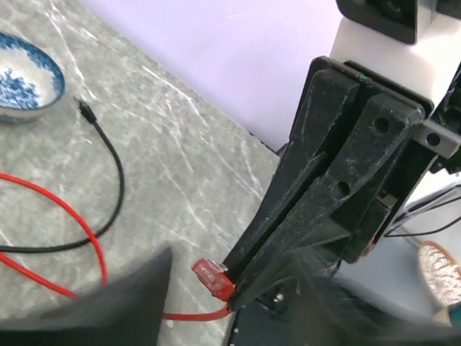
Is the red plug less than 0.95 inches from where the fingers end?
(1) Yes
(2) No
1
